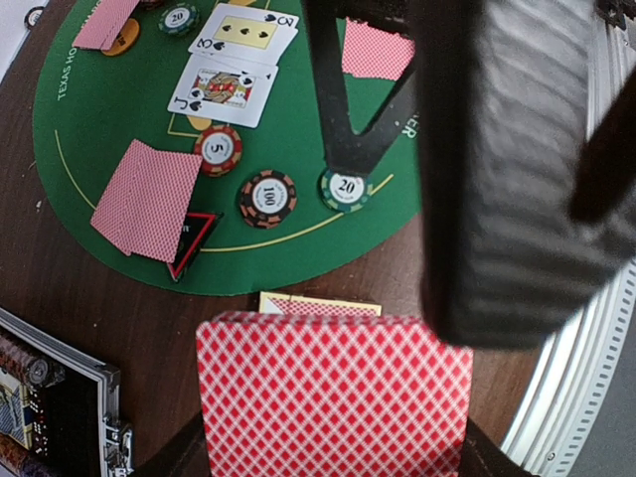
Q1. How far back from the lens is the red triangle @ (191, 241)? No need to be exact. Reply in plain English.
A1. The red triangle @ (191, 241) has a depth from the camera of 0.25 m.

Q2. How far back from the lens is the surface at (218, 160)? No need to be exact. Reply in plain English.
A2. The surface at (218, 160) has a depth from the camera of 0.25 m.

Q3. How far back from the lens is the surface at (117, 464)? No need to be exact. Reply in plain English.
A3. The surface at (117, 464) has a depth from the camera of 0.22 m.

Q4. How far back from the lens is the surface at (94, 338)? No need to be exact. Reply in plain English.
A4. The surface at (94, 338) has a depth from the camera of 0.26 m.

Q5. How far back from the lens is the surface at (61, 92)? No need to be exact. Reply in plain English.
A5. The surface at (61, 92) has a depth from the camera of 0.26 m.

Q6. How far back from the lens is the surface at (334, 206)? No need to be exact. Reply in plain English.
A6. The surface at (334, 206) has a depth from the camera of 0.26 m.

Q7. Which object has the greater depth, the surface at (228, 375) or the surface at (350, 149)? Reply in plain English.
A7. Of the surface at (228, 375) and the surface at (350, 149), the camera is farther from the surface at (350, 149).

